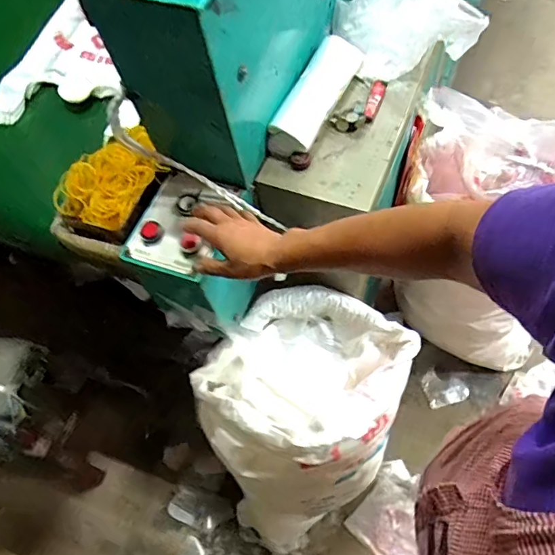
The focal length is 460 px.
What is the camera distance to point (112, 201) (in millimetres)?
674

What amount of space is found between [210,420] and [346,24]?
680 mm

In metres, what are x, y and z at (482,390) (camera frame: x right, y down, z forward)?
(0.563, 0.311, 1.203)

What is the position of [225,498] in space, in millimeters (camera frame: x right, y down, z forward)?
(-132, 564, 1144)

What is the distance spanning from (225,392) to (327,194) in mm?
373

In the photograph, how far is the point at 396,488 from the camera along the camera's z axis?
43.60 inches

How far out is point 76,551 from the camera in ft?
3.737

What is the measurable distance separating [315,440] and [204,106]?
493mm

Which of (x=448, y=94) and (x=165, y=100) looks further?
(x=448, y=94)

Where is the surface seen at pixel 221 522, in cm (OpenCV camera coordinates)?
(-13.9, 61.4, 111.7)

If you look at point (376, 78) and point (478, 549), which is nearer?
point (478, 549)

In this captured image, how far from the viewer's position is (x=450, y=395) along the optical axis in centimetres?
120.1

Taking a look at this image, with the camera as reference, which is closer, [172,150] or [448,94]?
[172,150]

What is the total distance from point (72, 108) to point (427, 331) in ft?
2.984

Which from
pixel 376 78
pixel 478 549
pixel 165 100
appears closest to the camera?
pixel 478 549

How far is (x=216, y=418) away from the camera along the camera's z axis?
2.491 ft

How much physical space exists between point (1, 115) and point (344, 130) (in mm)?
627

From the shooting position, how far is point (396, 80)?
71.6 cm

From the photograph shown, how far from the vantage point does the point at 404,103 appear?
702 millimetres

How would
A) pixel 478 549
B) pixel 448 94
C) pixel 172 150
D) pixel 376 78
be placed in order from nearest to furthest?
pixel 478 549 → pixel 172 150 → pixel 376 78 → pixel 448 94

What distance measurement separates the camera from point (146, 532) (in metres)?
1.133

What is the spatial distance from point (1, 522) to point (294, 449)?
916mm

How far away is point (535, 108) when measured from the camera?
1.791m
